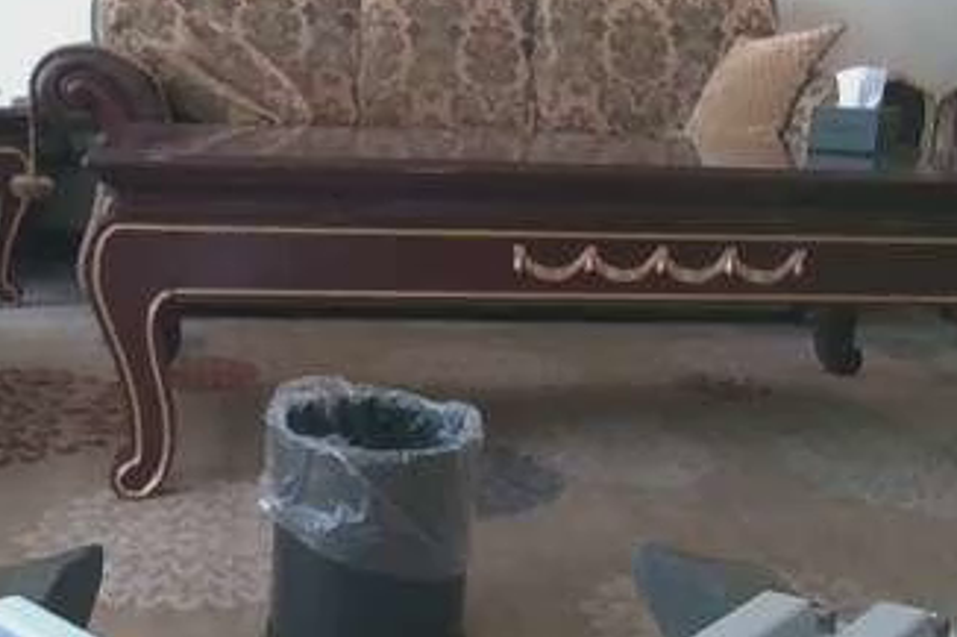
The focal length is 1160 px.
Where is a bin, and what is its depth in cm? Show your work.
Position in the image: (368, 518)
Edges: (268, 517), (471, 528)
Size in pixels = √((471 - 268)² + (528 - 517)²) = 203 px
Physical size ≈ 21.4 cm
Distance = focal length × physical size / size in pixels = 1160 × 21.4 / 203 = 122.3 cm
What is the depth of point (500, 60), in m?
3.472
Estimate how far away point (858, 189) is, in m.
1.717
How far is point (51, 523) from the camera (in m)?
1.617
